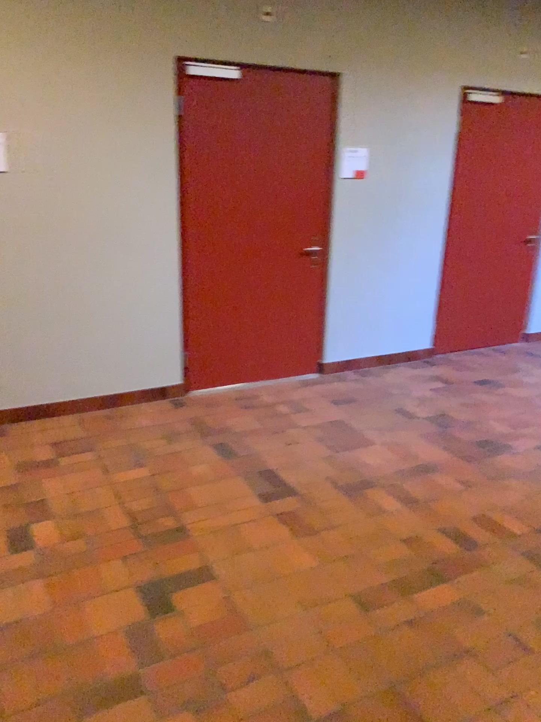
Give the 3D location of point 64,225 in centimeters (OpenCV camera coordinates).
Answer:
(-122, -76, 358)

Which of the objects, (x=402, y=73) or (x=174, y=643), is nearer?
(x=174, y=643)

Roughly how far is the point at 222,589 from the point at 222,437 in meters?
1.36

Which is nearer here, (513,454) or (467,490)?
(467,490)

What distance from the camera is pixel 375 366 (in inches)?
191

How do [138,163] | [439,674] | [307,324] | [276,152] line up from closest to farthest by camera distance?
[439,674], [138,163], [276,152], [307,324]

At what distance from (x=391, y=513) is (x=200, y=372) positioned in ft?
6.48

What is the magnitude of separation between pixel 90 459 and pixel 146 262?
1.34 metres

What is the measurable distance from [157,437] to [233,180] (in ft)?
5.86

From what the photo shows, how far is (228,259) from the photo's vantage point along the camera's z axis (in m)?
4.21

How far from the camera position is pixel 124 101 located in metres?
3.55

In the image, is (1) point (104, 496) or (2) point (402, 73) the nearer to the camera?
(1) point (104, 496)

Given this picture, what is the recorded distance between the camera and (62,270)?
365cm

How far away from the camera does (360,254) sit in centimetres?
466

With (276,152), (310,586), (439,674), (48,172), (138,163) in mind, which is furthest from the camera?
(276,152)

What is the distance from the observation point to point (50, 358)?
12.4ft

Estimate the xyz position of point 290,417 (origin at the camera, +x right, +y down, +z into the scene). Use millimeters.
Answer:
(136, 418, 3900)

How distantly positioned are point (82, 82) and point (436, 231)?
2.81 m

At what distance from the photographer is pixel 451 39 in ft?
14.1

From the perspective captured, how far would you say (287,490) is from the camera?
3.02 meters

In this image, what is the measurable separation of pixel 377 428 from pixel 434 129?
235 centimetres

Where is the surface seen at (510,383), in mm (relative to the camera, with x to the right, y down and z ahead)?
(1846, 234, 4602)

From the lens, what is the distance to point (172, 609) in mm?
2195
